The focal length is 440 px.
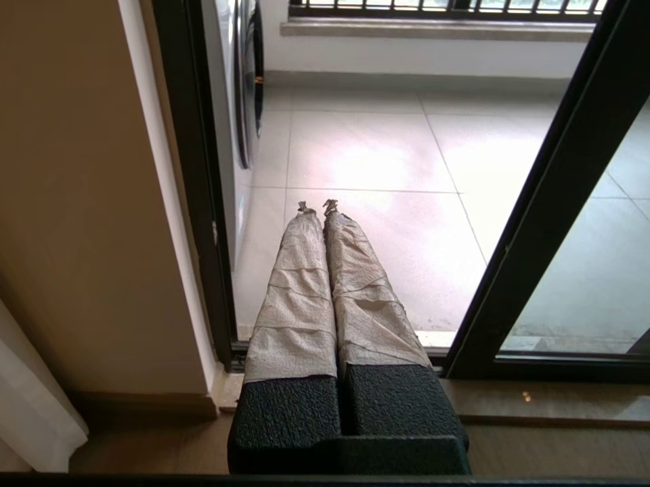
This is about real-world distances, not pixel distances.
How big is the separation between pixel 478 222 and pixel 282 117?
3.066 feet

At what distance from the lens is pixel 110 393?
0.894 metres

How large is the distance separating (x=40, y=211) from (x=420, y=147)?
1502 mm

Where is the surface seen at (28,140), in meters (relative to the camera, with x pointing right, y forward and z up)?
(-0.353, 0.488, 0.123)

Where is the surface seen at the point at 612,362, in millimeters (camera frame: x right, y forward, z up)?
(602, 972, -252)

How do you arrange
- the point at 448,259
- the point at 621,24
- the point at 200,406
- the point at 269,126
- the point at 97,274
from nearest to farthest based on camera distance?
1. the point at 621,24
2. the point at 97,274
3. the point at 200,406
4. the point at 448,259
5. the point at 269,126

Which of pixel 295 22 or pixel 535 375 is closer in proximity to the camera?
pixel 535 375

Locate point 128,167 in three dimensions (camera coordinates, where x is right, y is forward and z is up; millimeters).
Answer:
(-242, 519, 94)

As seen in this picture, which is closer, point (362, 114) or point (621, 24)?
point (621, 24)

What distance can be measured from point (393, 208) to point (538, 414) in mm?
799

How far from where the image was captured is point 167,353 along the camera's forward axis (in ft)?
2.621

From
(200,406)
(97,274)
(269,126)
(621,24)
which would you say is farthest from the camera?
(269,126)

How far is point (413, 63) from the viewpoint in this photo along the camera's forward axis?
2151mm

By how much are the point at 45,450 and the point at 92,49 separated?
702 mm

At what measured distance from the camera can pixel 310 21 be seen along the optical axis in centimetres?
202.7

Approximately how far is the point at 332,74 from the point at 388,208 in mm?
962

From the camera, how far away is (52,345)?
783 millimetres

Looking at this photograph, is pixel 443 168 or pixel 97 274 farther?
pixel 443 168

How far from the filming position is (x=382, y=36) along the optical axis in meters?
2.048

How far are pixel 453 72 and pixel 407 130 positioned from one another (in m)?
0.540

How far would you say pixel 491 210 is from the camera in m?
1.569

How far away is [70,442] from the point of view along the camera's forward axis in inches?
31.69

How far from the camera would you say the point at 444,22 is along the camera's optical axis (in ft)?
6.744
